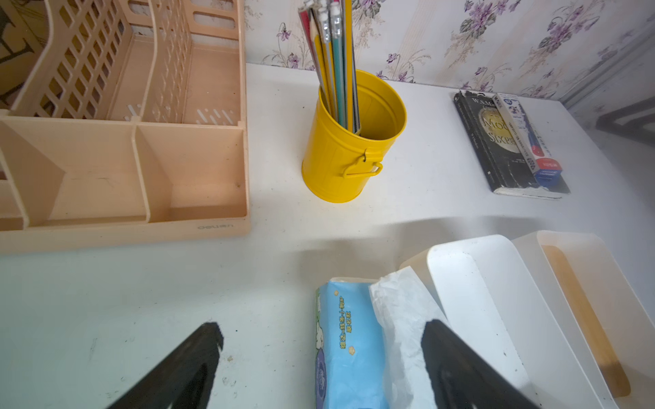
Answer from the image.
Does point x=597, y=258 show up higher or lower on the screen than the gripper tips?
Higher.

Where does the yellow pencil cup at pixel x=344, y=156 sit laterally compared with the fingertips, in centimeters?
Right by 2.1 cm.

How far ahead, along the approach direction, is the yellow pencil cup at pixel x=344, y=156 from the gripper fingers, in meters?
0.159 m.

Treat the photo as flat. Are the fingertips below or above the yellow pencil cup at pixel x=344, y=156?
Below.

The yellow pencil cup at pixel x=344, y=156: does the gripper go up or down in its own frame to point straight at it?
Up.

